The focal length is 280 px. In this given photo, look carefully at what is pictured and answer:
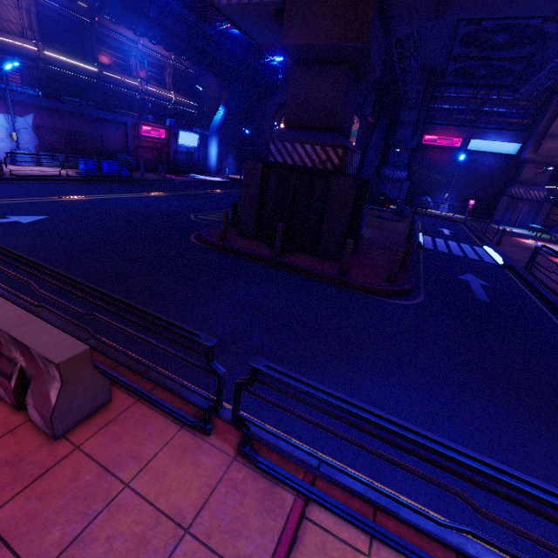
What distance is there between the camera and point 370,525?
2445 millimetres

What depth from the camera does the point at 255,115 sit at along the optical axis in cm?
3891

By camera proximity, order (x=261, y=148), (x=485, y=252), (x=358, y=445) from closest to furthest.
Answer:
1. (x=358, y=445)
2. (x=485, y=252)
3. (x=261, y=148)

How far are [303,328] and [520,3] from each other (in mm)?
9927

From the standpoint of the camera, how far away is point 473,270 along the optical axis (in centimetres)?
1173

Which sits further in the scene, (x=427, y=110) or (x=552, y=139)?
(x=427, y=110)

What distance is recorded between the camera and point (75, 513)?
7.57 ft

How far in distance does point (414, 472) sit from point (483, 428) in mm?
2756

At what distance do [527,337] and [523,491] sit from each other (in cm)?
675

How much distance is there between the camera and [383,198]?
86.7 ft

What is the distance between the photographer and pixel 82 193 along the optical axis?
14891 mm

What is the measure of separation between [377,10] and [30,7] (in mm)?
30737

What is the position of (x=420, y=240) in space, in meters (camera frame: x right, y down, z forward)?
(7.89, -2.16, 15.53)

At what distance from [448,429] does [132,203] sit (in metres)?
15.7

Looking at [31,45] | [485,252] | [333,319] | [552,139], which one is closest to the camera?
[333,319]

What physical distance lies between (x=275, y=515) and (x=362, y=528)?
78cm

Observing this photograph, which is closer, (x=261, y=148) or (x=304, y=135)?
(x=304, y=135)

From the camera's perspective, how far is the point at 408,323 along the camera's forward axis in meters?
6.62

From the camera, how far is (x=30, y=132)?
20500 mm

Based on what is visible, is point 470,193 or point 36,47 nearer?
point 36,47

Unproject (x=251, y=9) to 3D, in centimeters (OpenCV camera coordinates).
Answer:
(-92, -908, 939)

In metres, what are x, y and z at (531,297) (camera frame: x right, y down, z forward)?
(8.66, 0.64, 9.57)

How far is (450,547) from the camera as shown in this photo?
7.10 ft
